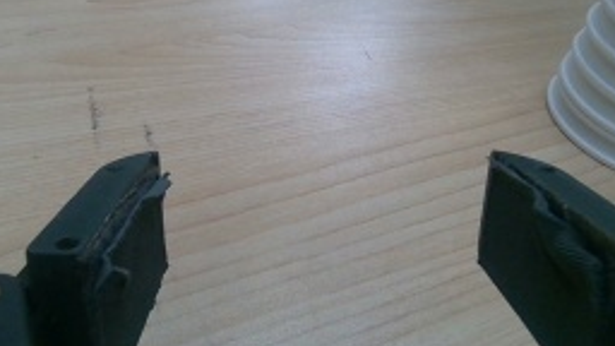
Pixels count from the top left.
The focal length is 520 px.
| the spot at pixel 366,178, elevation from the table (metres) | 0.000 |
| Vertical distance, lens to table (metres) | 0.150 |
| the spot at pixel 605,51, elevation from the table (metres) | 0.042 |
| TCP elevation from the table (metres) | 0.066 |
